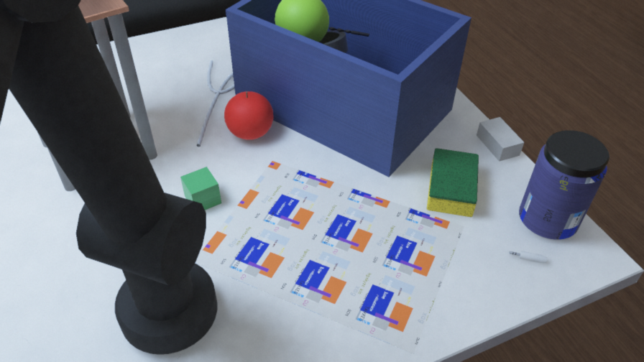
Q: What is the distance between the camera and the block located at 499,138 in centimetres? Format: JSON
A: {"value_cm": 89.2}
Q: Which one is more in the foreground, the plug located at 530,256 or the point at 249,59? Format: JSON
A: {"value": "plug located at 530,256"}
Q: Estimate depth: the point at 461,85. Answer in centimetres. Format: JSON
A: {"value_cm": 245.4}
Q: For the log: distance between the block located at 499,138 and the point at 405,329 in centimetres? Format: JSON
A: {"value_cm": 35.4}
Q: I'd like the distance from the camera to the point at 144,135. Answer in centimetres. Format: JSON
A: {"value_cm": 85.6}
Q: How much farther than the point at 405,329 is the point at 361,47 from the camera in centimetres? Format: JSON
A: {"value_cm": 31.8}
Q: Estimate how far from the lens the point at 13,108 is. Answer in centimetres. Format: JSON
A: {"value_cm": 97.3}
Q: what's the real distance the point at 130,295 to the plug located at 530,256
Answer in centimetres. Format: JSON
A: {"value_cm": 49.4}
